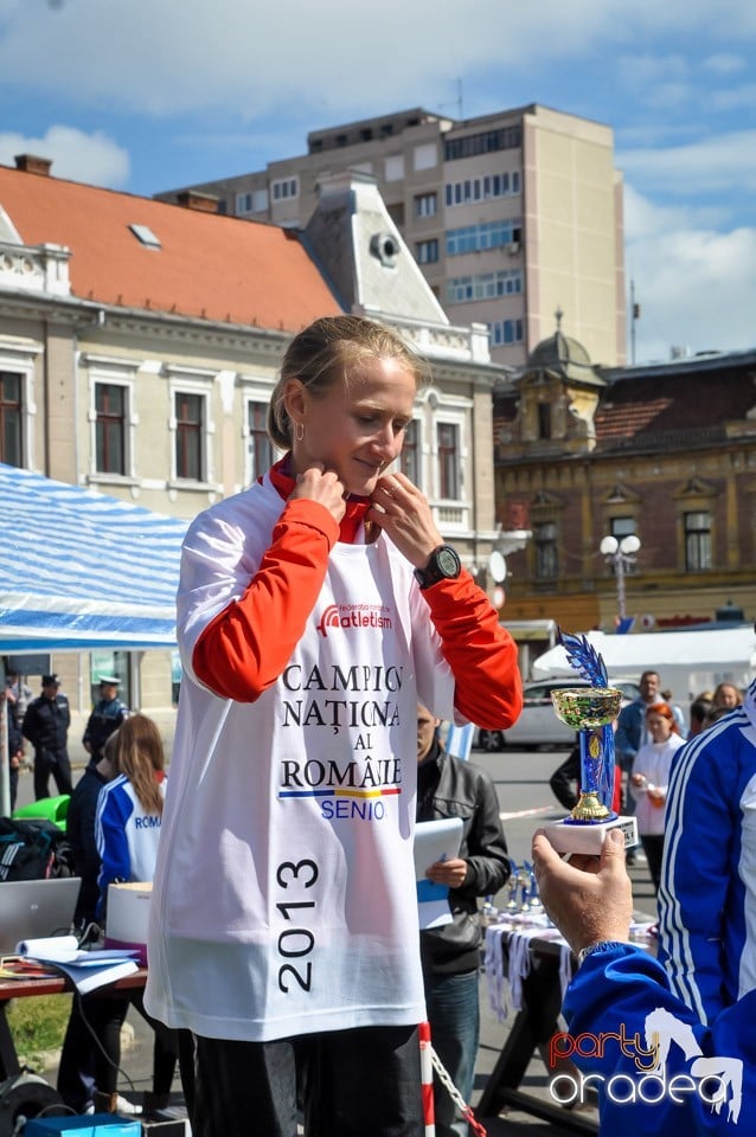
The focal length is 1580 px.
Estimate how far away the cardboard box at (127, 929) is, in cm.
631.6
